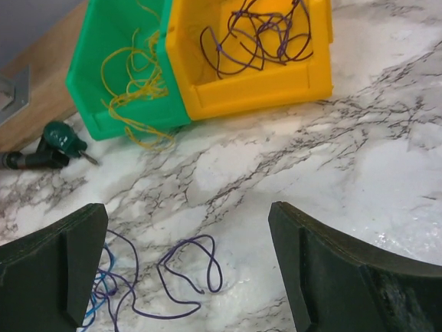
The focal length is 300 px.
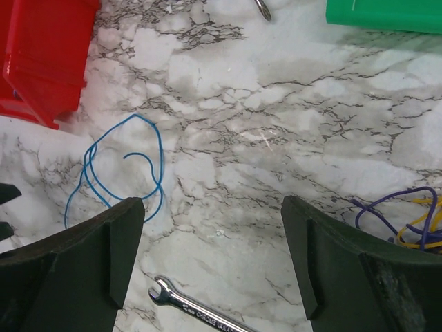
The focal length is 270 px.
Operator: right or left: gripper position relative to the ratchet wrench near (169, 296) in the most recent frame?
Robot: right
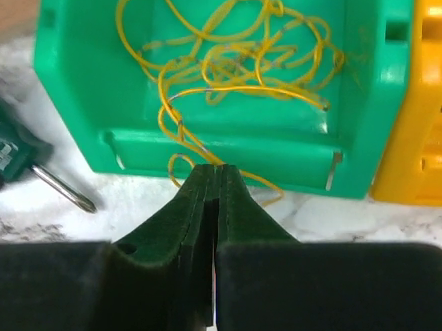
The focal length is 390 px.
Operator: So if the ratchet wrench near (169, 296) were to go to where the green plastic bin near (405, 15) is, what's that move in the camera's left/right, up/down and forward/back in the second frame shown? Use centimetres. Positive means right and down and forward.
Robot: 14.6, -19.7, -9.6
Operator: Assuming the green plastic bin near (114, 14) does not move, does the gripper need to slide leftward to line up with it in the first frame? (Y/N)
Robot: Y
